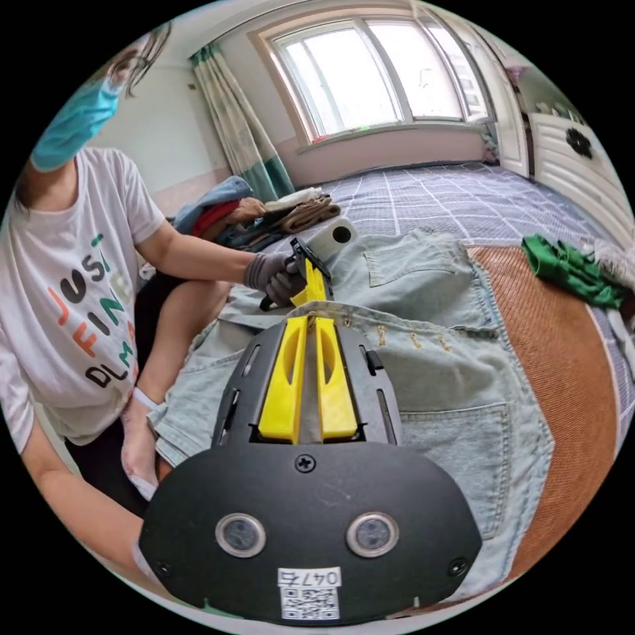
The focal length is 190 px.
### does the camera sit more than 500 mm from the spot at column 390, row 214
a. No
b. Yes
b. Yes

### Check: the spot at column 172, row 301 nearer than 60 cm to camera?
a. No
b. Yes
b. Yes

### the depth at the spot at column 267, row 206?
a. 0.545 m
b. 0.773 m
b. 0.773 m

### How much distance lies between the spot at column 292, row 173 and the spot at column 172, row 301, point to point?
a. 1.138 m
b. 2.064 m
b. 2.064 m

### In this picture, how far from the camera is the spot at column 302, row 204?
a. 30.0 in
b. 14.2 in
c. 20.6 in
a. 30.0 in

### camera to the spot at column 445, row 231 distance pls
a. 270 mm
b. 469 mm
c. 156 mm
b. 469 mm

